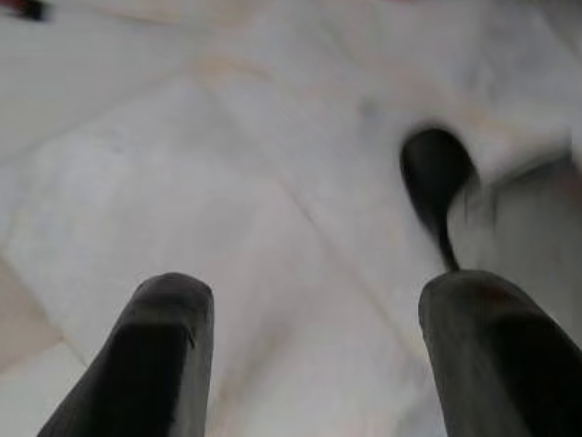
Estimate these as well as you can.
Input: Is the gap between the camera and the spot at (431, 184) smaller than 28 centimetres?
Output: no
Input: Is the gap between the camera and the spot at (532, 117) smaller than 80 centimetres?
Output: yes
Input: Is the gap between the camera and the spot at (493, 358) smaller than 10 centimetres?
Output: yes
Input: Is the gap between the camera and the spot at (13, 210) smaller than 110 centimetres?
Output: yes
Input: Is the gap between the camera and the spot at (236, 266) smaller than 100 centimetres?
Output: yes
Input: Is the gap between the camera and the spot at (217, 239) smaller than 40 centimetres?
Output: no
